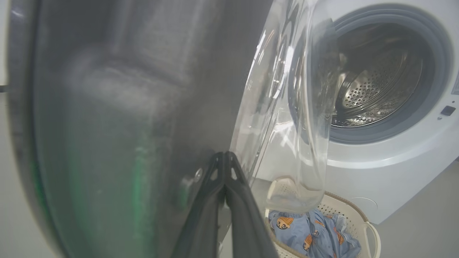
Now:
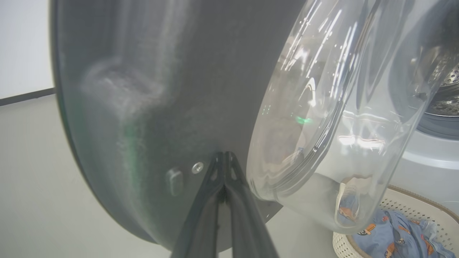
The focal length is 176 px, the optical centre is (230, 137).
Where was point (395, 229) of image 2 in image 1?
[311, 223]
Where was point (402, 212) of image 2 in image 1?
[319, 209]
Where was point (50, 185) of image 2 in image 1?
out of view
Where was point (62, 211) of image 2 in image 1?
out of view
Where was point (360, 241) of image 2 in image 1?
[282, 235]
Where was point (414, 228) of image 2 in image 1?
[328, 221]
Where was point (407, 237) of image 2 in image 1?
[321, 229]
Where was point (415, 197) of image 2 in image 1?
[326, 193]
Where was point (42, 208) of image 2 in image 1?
out of view
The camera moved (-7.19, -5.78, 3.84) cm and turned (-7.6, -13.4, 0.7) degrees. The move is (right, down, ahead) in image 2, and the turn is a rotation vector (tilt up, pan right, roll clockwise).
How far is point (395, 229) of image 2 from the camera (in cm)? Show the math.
Same point in image 1: (311, 223)
Lens distortion: too large to triangulate
Depth by eye ≈ 45.2 cm
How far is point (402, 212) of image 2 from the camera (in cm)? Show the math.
Same point in image 1: (319, 209)
Lens distortion: too large to triangulate
Depth by eye ≈ 49.8 cm
